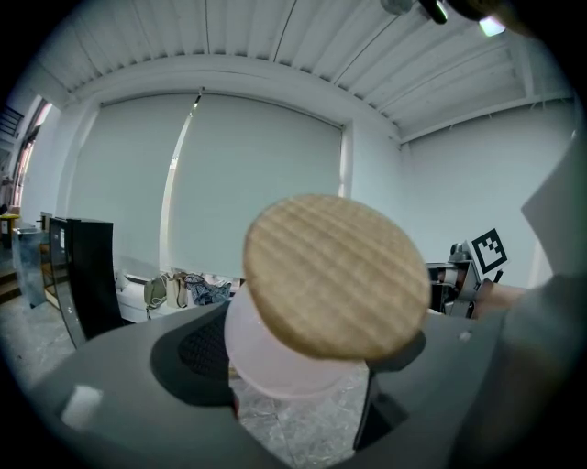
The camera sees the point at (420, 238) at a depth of 1.418 meters.
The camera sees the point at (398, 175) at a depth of 1.604 meters.
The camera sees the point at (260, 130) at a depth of 1.207 meters.
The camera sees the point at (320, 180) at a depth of 1.421 meters.
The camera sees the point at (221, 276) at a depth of 1.204 meters.
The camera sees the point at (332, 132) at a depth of 1.445 meters.
